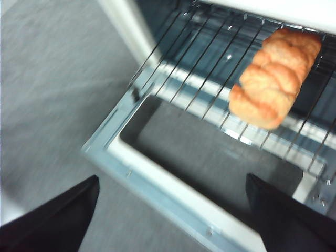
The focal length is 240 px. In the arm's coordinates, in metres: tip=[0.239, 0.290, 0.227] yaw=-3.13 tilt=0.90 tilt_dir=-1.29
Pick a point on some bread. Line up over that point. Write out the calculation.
Bread: at (275, 78)
Going straight down, the gripper lands at: (218, 218)
Error right in the picture ≈ 0.073 m
Error up in the picture ≈ 0.107 m
Picture right, in the arm's axes = (cos(yaw), sin(yaw)) = (cos(-3.13), sin(-3.13)) = (-1.000, -0.012)
Picture up, in the arm's axes = (-sin(yaw), cos(yaw)) = (0.012, -1.000)
Move = error right × picture right + error up × picture up = 0.073 × (-1.000, -0.012) + 0.107 × (0.012, -1.000) = (-0.072, -0.108) m
Target = tip + move = (0.239, 0.290) + (-0.072, -0.108) = (0.167, 0.182) m
Length of the move = √((-0.072)² + (-0.108)²) = 0.130 m
Lined up to begin with (within 0.02 m)? 0.130 ≥ 0.02, so no
